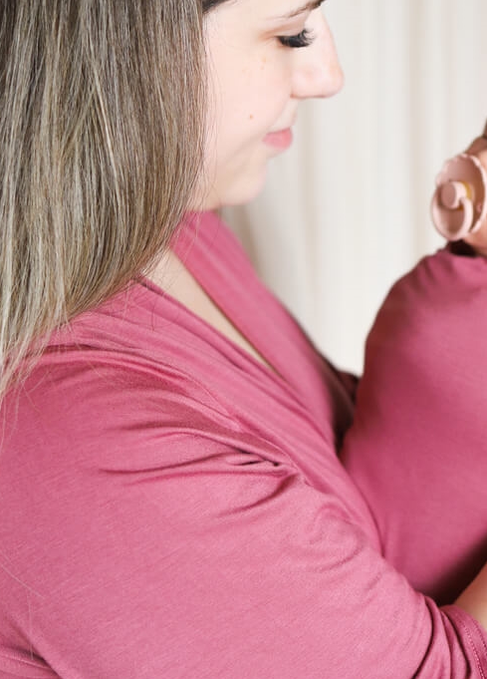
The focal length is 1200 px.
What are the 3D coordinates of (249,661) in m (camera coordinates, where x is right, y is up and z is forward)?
(0.00, -0.18, 0.68)

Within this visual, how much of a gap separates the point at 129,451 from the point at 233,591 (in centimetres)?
10

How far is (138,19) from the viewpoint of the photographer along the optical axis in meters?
0.71

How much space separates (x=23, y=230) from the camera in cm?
73

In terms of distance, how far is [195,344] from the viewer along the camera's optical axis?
87 cm

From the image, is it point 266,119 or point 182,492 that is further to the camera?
point 266,119

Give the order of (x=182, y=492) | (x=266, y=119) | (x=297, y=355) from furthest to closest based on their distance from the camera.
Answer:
(x=297, y=355)
(x=266, y=119)
(x=182, y=492)

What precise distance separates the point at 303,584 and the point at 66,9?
0.36 metres

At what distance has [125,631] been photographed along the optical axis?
2.21 ft

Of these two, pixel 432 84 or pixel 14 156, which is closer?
pixel 14 156

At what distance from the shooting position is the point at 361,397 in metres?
1.03

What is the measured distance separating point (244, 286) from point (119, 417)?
39 cm

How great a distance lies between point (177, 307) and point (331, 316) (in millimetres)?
696

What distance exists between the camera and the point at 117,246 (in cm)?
74

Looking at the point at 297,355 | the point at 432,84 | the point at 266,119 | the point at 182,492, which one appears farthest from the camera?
the point at 432,84

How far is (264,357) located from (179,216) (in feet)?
0.89

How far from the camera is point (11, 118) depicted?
0.72 meters

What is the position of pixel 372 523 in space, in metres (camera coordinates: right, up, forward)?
(0.11, -0.15, 0.97)

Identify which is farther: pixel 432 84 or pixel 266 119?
pixel 432 84

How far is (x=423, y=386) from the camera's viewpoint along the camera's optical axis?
3.16ft

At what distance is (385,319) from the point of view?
104cm

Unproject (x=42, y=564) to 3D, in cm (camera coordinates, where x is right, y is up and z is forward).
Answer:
(-11, -13, 68)

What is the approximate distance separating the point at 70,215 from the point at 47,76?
0.08 metres
